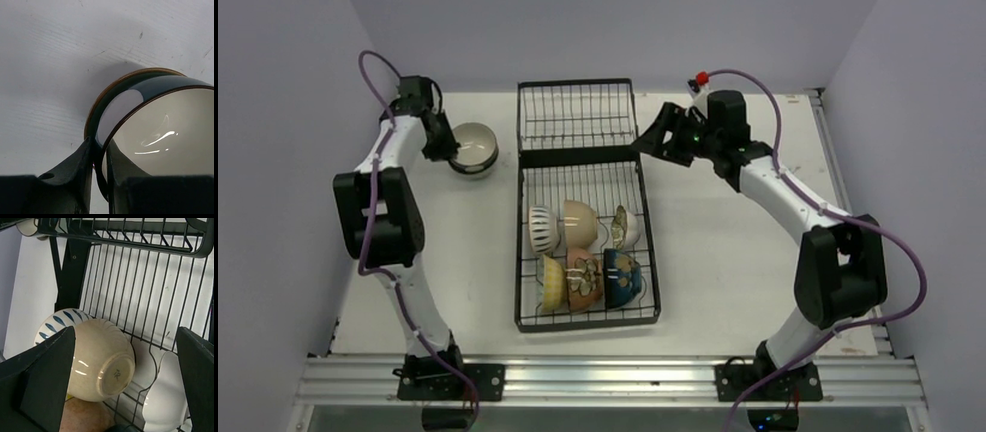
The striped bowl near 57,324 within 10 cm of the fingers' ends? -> no
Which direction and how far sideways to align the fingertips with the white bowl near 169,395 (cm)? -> right 4.5
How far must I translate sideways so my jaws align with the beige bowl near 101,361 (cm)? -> left 3.1
